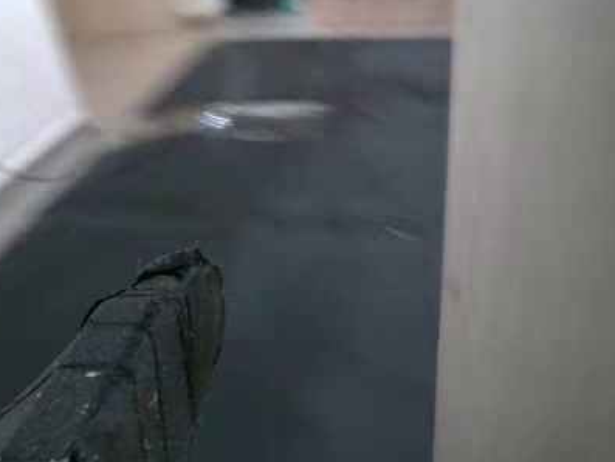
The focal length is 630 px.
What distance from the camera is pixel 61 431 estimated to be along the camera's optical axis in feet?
0.21

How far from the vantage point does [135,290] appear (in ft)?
0.30

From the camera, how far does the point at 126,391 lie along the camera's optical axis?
0.238 ft

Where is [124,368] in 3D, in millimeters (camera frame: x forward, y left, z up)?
(74, 20, -15)

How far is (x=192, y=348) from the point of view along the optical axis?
0.298ft

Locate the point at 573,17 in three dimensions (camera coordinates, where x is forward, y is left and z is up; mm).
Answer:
(33, -15, 12)

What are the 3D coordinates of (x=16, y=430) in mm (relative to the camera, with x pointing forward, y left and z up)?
(66, 28, -19)

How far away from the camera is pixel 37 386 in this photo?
0.07 meters

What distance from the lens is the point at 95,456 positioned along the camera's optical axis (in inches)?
2.63

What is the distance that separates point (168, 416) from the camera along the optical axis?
80 millimetres

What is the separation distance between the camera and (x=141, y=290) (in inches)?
3.55

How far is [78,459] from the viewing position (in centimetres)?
6.5
